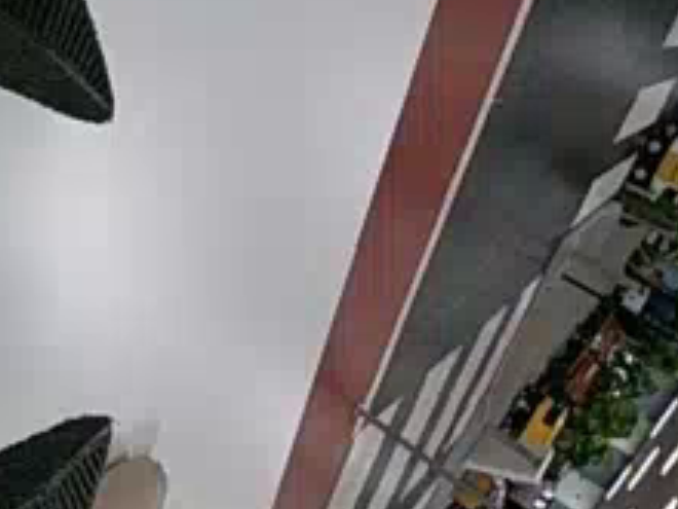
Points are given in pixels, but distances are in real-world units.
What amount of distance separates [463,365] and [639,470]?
5434mm

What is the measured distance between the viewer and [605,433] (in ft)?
30.152

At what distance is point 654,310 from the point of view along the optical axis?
29.497 feet

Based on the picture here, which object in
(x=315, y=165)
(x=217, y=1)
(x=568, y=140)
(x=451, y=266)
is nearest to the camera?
(x=217, y=1)

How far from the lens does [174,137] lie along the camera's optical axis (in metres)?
0.330

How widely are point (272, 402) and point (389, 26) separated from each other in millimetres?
334

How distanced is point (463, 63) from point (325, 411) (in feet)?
5.743

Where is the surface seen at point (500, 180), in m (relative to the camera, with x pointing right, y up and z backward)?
(0.917, 0.418, -3.751)

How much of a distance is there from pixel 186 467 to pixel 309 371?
0.151m

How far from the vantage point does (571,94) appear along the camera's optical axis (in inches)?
161.59

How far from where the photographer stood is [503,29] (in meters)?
2.729

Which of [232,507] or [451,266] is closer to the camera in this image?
[232,507]

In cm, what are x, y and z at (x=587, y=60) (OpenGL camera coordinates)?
(149.7, 117.1, -397.6)

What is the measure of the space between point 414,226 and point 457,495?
19.119 feet

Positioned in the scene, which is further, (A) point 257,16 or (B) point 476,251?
(B) point 476,251

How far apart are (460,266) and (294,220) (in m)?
3.560

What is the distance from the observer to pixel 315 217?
0.488 metres

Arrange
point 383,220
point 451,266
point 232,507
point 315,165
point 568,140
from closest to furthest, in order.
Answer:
point 315,165 < point 232,507 < point 383,220 < point 451,266 < point 568,140

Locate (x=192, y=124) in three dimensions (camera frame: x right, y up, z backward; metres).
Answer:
(-0.072, 0.064, -0.337)

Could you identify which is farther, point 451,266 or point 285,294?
point 451,266

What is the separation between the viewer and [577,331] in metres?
9.692

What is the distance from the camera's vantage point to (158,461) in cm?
48.3

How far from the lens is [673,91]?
23.552 feet
